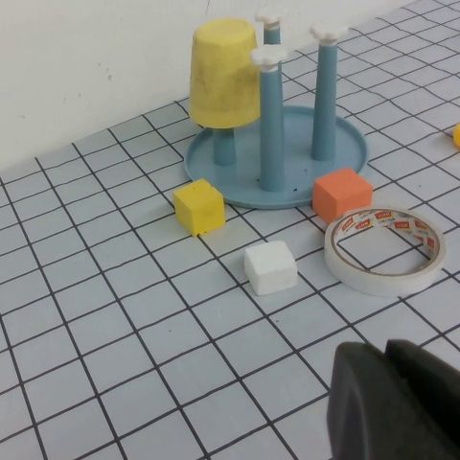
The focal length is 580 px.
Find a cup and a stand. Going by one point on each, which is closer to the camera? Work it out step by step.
Cup: at (225, 72), depth ≈ 53.0 cm
Stand: at (345, 144), depth ≈ 62.0 cm
Comparison: 53.0 < 62.0
Closer: cup
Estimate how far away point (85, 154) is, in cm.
69.2
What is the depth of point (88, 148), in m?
0.703
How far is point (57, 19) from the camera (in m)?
0.632
